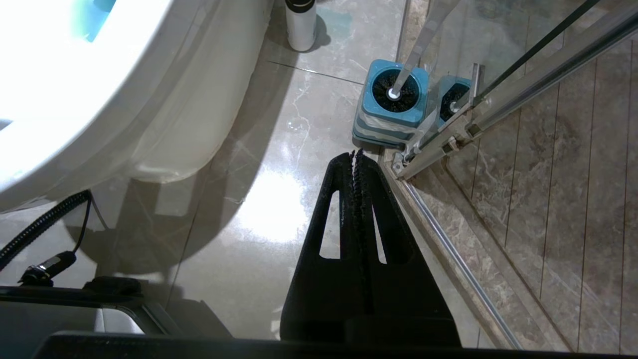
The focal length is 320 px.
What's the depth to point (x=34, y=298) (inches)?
Around 14.9 in
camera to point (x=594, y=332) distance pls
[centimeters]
Around 61.4 cm
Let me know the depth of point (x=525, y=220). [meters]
Around 0.641 m
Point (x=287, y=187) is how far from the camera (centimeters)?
Around 66.3 cm
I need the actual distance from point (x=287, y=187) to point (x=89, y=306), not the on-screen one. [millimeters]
Around 380 mm
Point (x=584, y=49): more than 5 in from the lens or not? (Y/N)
Y
